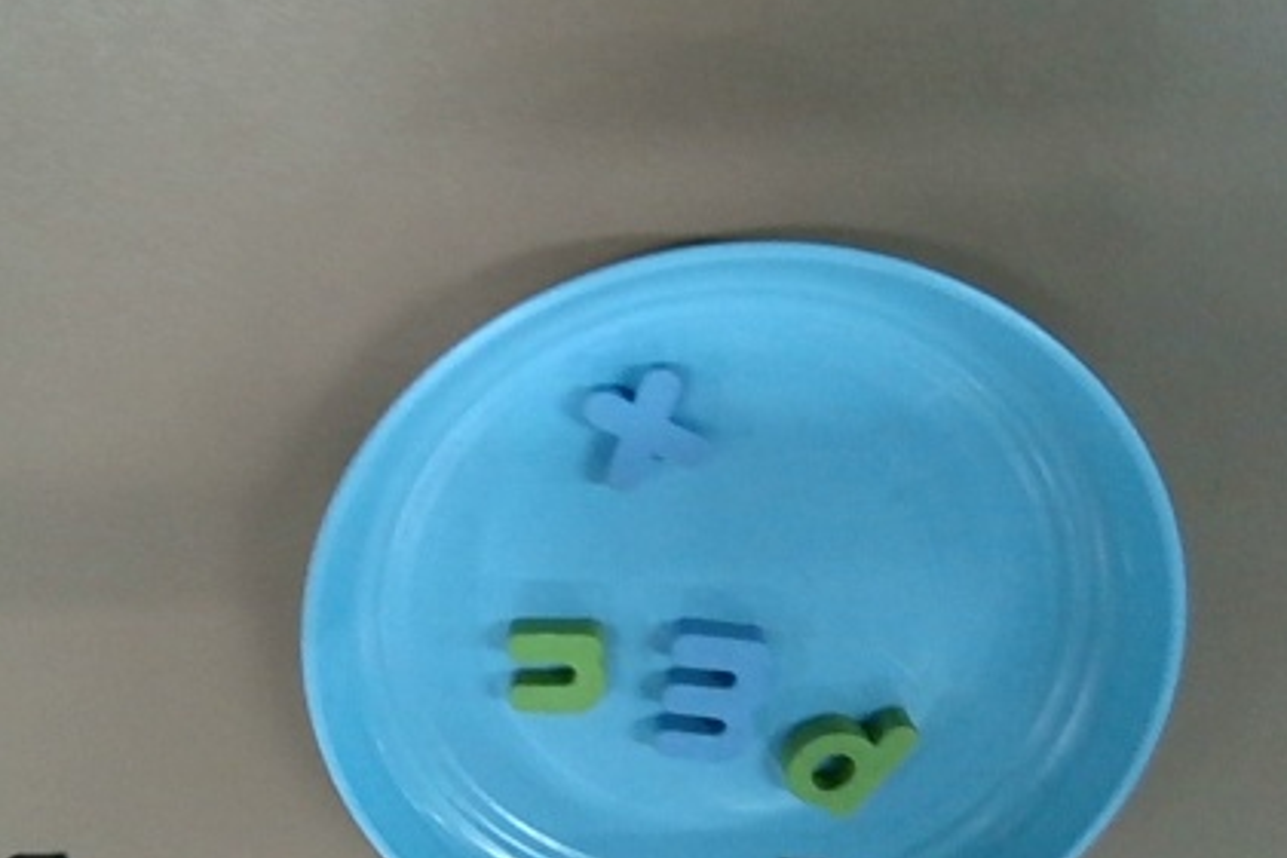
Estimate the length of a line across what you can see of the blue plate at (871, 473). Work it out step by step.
True span ≈ 19.8 cm
Edge pixels: (315, 715), (1173, 520)
Apparent span = √((1173 − 315)² + (715 − 520)²) = 880 px
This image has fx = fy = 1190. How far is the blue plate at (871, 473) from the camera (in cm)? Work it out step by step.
Depth = focal length × true span ÷ apparent span = 1190 × 19.8 ÷ 880 = 26.8 cm
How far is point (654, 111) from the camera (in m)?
0.255
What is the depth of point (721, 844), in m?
0.320
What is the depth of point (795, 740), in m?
0.304
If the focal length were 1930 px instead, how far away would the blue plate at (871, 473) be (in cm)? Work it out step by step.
Depth = focal length × true span ÷ apparent span = 1930 × 19.8 ÷ 880 = 43.4 cm
